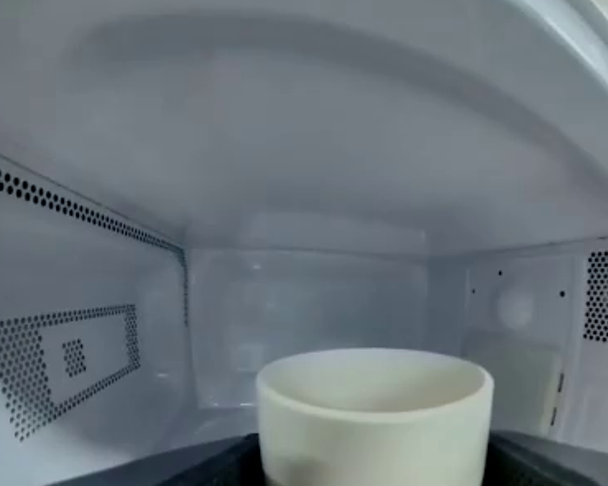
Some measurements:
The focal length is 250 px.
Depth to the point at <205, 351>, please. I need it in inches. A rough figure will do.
10 inches
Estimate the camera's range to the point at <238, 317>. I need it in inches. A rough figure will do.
11 inches
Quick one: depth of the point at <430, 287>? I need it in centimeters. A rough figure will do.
28 centimeters
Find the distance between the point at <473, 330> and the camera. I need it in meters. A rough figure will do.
0.19 meters
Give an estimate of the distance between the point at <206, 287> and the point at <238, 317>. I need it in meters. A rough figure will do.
0.05 meters
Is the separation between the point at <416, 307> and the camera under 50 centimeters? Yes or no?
yes
